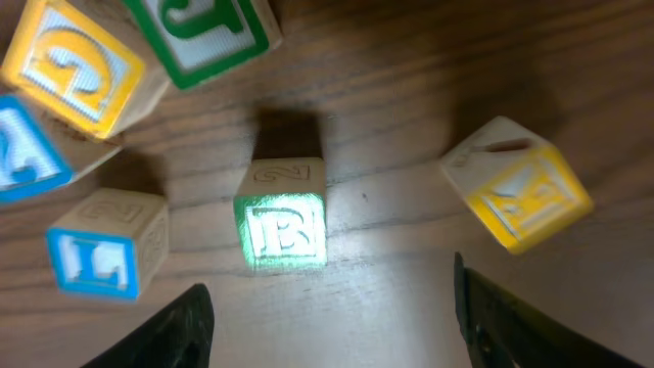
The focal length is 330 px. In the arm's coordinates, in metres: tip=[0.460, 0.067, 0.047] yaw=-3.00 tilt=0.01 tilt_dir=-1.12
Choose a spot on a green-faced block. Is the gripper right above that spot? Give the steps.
Green-faced block: pixel (280, 197)
Where the gripper would land: (324, 250)
Error right in the picture ≈ -0.015 m
Error up in the picture ≈ 0.021 m
Picture right, in the arm's axes = (cos(yaw), sin(yaw)) = (cos(-3.00), sin(-3.00)) = (-0.990, -0.141)
Picture up, in the arm's axes = (-sin(yaw), cos(yaw)) = (0.141, -0.990)
Move = error right × picture right + error up × picture up = -0.015 × (-0.990, -0.141) + 0.021 × (0.141, -0.990) = (0.018, -0.019) m
Goal = tip + move = (0.460, 0.067) + (0.018, -0.019) = (0.478, 0.048) m
Distance to move = √(0.018² + (-0.019)²) = 0.026 m
Lined up (within 0.02 m)? 0.026 ≥ 0.02, so no
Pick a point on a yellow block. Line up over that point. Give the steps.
Yellow block: pixel (68, 65)
Where the gripper would land: (324, 250)
Error right in the picture ≈ -0.071 m
Error up in the picture ≈ 0.063 m
Picture right, in the arm's axes = (cos(yaw), sin(yaw)) = (cos(-3.00), sin(-3.00)) = (-0.990, -0.141)
Picture up, in the arm's axes = (-sin(yaw), cos(yaw)) = (0.141, -0.990)
Move = error right × picture right + error up × picture up = -0.071 × (-0.990, -0.141) + 0.063 × (0.141, -0.990) = (0.079, -0.052) m
Goal = tip + move = (0.460, 0.067) + (0.079, -0.052) = (0.539, 0.015) m
Distance to move = √(0.079² + (-0.052)²) = 0.095 m
Lined up to begin with (within 0.02 m)? 0.095 ≥ 0.02, so no
